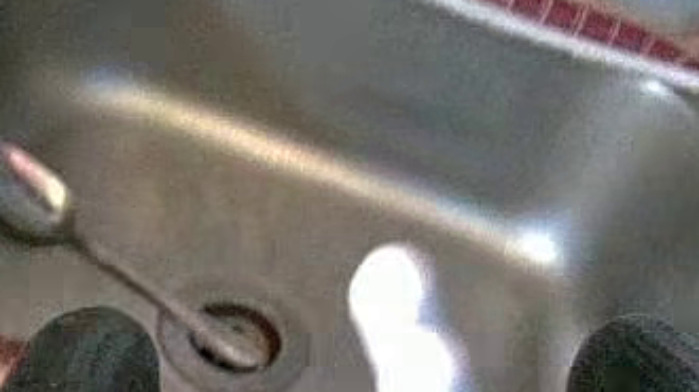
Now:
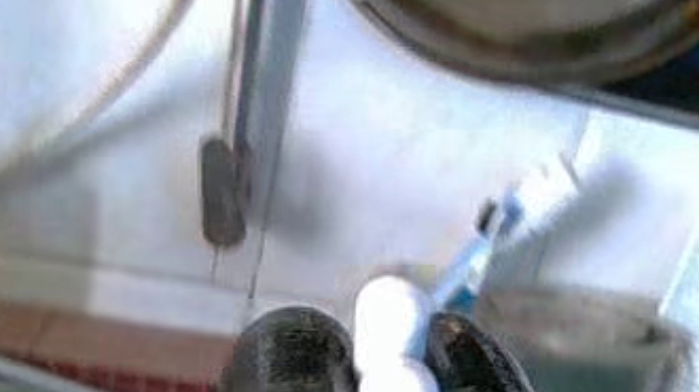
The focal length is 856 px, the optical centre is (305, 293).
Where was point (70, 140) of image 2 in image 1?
out of view
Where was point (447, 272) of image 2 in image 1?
out of view
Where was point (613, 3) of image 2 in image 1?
out of view
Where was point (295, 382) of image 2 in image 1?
on the gripper
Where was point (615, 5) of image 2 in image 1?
out of view
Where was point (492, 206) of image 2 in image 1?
out of view
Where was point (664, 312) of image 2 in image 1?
out of view
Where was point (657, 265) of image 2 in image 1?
out of view
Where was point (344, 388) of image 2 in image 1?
on the gripper
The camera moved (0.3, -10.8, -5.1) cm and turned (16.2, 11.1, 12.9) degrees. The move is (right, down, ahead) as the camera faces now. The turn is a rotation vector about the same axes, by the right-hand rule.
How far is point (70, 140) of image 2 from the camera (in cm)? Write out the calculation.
In image 1: out of view, so can't triangulate
Depth ≈ 52.7 cm
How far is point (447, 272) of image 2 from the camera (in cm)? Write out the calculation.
In image 1: out of view, so can't triangulate
Depth ≈ 50.9 cm
